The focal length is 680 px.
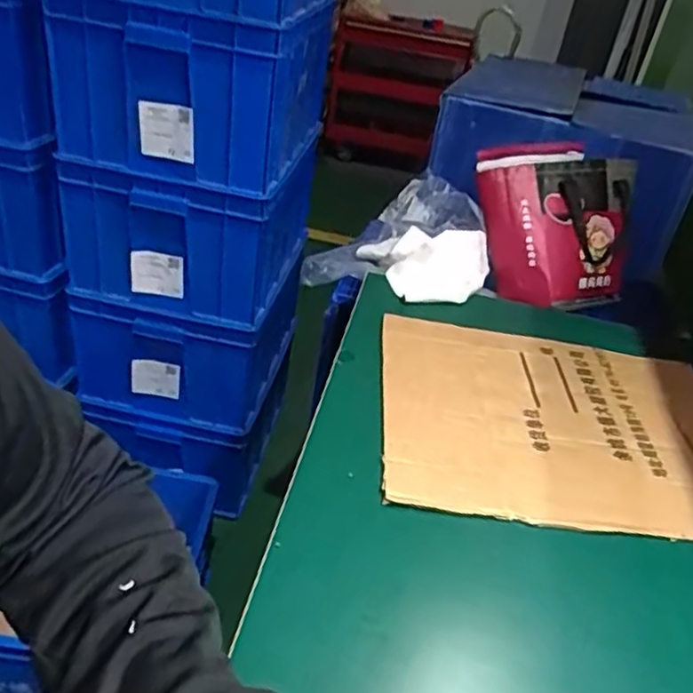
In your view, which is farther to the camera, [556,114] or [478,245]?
[556,114]

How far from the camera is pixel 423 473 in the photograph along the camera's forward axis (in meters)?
0.698

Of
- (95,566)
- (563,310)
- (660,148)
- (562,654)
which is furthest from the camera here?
(660,148)

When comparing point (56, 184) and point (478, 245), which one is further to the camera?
point (56, 184)

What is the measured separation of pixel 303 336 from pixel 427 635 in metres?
1.471

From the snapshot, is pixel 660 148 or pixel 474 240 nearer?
pixel 474 240

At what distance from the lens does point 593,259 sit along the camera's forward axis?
106.8 cm

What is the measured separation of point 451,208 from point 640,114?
1.812 ft

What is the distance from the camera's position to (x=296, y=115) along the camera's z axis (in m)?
1.340

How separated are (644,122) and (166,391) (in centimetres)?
124.4

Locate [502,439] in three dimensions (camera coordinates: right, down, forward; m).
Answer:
(0.175, 0.104, 0.759)

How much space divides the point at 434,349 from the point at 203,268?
0.610m

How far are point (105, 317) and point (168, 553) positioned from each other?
112.7 centimetres

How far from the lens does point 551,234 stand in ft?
3.437

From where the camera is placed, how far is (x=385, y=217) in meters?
1.332

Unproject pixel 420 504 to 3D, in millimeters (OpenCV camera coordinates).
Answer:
(73, 155, 665)

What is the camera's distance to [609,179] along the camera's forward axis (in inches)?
41.77

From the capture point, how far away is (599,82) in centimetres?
162.1

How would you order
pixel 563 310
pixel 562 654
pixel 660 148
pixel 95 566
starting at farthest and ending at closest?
1. pixel 660 148
2. pixel 563 310
3. pixel 562 654
4. pixel 95 566

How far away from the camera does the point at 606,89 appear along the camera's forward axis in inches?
62.63

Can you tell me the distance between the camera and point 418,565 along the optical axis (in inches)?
23.94

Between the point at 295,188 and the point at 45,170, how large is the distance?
51.4cm

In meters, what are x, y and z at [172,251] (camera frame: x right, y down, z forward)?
(-0.337, -0.183, 1.310)
